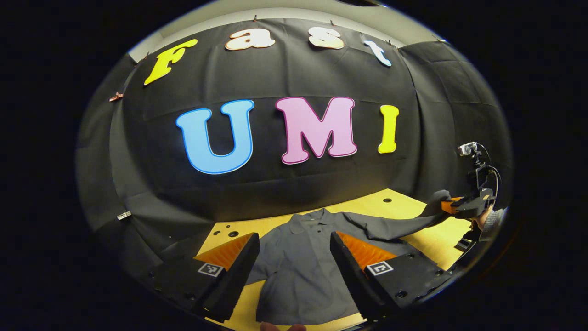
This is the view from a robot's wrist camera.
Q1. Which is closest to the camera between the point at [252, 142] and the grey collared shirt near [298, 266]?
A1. The grey collared shirt near [298, 266].

